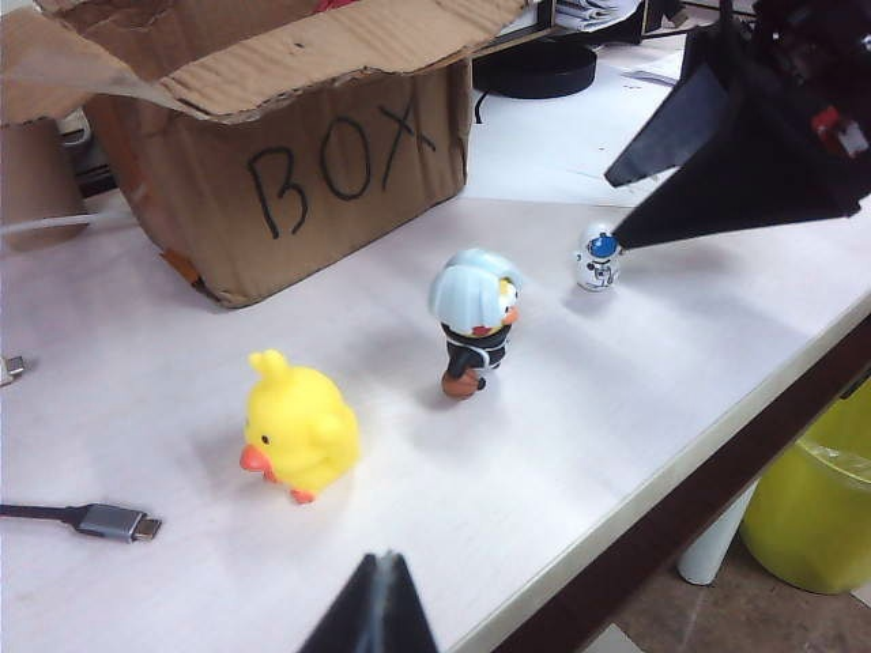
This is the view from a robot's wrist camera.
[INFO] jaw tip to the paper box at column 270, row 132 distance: 26 cm.
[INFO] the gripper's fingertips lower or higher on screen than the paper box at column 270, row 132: Lower.
